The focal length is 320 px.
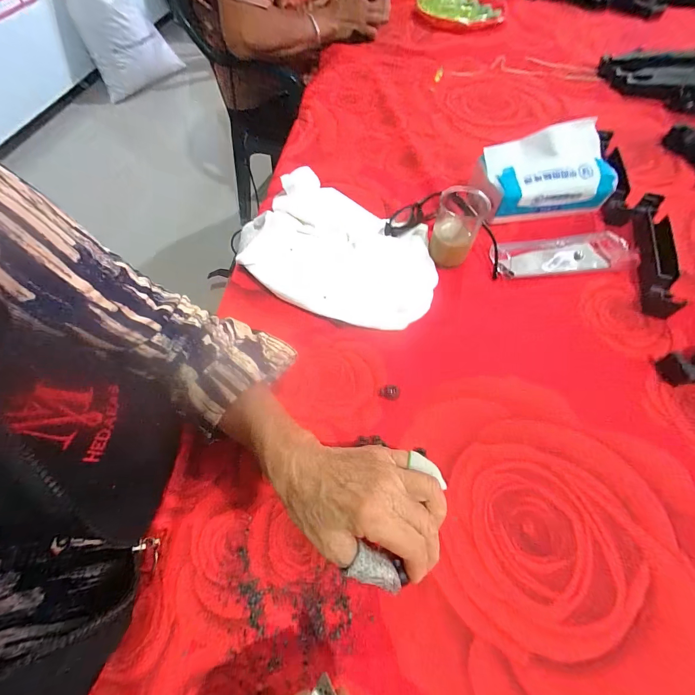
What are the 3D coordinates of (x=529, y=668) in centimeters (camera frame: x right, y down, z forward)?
(12.5, 22.0, 22.3)

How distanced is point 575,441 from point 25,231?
431 millimetres

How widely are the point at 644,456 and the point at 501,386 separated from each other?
12.9 cm

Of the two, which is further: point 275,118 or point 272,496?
point 275,118

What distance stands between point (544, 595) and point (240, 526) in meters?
0.240

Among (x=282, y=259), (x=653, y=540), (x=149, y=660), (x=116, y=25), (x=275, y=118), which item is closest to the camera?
(x=149, y=660)

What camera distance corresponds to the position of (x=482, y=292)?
1.271 feet

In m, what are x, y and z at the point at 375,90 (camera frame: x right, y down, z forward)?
(0.056, -0.505, 0.635)

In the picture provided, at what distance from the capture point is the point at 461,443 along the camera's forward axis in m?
0.300

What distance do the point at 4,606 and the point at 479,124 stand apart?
31.14 inches

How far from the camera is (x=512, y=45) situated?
0.687 meters

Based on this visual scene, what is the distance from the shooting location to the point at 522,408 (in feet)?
1.034

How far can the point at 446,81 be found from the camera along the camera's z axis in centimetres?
64.7

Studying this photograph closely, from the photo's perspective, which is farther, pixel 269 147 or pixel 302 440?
pixel 269 147

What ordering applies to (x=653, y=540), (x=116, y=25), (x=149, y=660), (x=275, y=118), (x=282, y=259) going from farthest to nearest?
1. (x=116, y=25)
2. (x=275, y=118)
3. (x=282, y=259)
4. (x=653, y=540)
5. (x=149, y=660)

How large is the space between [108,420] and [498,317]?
373mm

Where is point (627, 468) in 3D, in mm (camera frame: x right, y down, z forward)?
(246, 107, 285)

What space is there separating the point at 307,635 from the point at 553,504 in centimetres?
22.0

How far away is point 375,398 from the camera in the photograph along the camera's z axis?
323mm

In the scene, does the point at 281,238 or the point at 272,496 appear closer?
the point at 272,496

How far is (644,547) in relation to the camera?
0.255 m

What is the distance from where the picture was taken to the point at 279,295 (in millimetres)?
371

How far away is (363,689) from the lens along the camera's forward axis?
0.713ft
